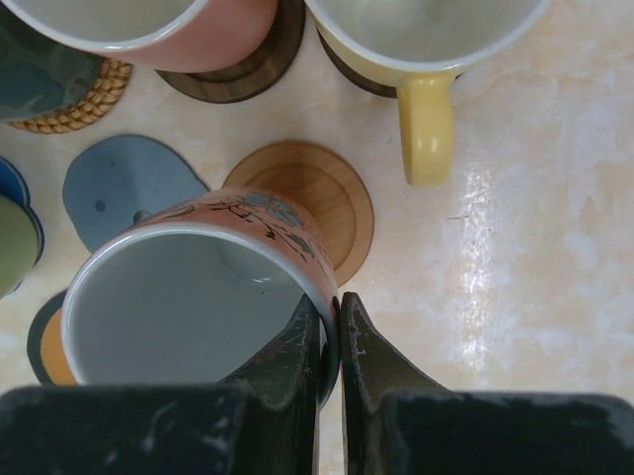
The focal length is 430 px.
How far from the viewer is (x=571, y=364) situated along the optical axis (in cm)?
25.2

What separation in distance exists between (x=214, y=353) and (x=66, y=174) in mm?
157

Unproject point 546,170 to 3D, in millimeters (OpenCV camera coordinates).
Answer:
(126, -37, 227)

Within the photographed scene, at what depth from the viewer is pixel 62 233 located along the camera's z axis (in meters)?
0.267

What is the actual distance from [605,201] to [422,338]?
0.130 meters

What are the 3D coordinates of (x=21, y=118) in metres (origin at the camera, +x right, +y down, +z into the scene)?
(-0.139, -0.056, 0.210)

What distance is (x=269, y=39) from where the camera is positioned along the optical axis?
0.220 m

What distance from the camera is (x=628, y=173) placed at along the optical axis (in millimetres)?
222

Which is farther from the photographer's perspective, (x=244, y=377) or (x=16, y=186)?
(x=16, y=186)

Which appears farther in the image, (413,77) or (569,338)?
(569,338)

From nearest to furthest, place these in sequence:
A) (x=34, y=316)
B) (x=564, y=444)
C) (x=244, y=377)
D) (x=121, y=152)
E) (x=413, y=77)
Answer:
(x=564, y=444), (x=244, y=377), (x=413, y=77), (x=121, y=152), (x=34, y=316)

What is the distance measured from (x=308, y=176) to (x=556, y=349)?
18.2 cm

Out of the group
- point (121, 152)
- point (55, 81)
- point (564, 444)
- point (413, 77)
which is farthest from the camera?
point (121, 152)

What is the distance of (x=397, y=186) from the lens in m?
0.238

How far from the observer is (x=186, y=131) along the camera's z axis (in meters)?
0.243

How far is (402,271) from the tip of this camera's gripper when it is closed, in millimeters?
110

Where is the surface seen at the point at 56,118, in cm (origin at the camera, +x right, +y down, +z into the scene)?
(-14.2, -6.5, 24.3)

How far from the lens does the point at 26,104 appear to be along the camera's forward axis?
0.650 feet

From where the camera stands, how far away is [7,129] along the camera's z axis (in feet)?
0.835

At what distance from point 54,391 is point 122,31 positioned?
159mm

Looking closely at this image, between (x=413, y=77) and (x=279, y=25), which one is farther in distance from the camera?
(x=279, y=25)

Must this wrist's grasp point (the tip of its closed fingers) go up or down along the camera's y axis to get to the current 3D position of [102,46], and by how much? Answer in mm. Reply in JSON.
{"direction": "up", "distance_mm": 77}

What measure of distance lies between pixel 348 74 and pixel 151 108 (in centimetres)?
11.0

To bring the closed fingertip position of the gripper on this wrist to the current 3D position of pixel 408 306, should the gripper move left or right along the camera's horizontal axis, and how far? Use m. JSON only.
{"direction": "right", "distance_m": 0.049}

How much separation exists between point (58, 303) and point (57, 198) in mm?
67

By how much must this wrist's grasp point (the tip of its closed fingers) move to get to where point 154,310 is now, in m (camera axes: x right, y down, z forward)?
(-0.065, 0.005, 0.010)

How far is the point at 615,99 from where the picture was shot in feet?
0.703
